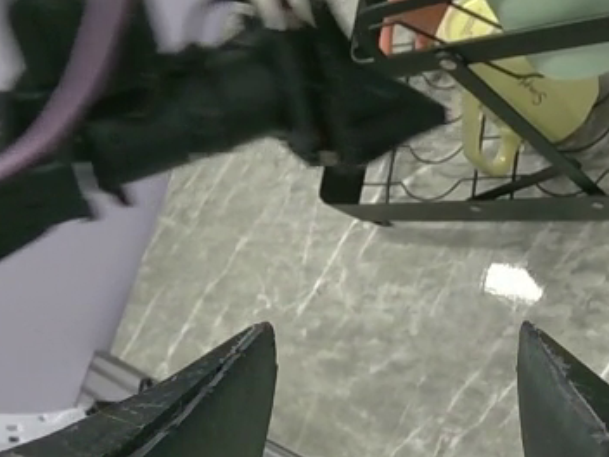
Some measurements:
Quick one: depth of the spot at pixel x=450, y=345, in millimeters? Approx. 538 millimeters
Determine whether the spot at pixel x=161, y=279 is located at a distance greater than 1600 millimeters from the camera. No
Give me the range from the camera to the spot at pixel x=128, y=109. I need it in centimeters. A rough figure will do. Approx. 37 centimeters
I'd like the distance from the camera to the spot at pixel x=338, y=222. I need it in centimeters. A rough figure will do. Approx. 67 centimeters
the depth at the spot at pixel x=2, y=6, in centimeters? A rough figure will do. Approx. 33 centimeters
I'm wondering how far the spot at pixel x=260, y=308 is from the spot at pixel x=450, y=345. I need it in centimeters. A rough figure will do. Approx. 24 centimeters
